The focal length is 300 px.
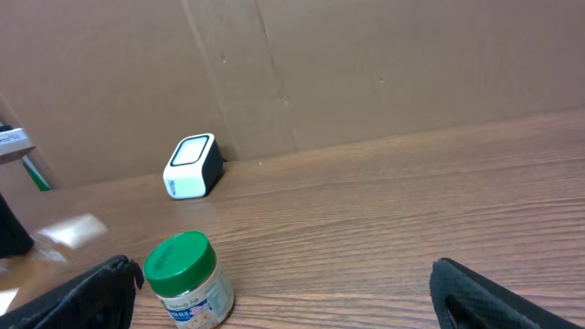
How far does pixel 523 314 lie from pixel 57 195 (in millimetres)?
1046

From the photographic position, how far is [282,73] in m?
0.594

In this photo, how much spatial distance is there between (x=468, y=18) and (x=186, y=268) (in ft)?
1.822

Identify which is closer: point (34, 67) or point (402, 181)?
point (402, 181)

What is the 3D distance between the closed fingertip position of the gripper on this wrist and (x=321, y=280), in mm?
252

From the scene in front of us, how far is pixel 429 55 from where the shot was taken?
522mm

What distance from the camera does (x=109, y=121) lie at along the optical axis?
74.7cm

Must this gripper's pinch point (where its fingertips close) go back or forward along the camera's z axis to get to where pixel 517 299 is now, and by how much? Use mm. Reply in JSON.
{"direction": "back", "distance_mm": 29}

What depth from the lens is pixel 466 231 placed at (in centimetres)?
33.3

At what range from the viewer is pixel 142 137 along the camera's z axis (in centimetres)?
74.7

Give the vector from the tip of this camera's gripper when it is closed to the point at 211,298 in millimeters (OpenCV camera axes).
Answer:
(-76, 97, 192)

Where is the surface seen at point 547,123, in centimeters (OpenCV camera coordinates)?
(43.5, -6.6, 49.4)

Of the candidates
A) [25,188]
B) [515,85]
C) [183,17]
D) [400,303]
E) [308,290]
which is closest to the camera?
[400,303]

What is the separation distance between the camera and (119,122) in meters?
0.742

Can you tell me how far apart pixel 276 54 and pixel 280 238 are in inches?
14.14

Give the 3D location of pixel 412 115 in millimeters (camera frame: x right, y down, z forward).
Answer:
(240, -93, 577)

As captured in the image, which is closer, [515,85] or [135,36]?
[515,85]

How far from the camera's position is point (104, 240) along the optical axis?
530mm

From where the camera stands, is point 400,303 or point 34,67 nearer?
point 400,303

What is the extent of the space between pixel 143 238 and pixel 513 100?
69.3 cm

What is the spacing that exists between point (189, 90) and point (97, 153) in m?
0.369

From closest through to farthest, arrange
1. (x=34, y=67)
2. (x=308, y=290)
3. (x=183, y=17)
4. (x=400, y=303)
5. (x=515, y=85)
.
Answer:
1. (x=400, y=303)
2. (x=308, y=290)
3. (x=515, y=85)
4. (x=183, y=17)
5. (x=34, y=67)

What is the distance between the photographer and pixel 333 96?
0.594 meters

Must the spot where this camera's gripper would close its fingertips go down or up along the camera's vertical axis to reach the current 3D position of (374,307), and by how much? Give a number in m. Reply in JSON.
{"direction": "down", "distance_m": 0.102}

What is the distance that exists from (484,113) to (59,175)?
1115 mm

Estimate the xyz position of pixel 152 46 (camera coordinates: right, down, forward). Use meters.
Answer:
(-0.292, -0.249, 0.626)

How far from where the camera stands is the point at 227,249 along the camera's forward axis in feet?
1.368
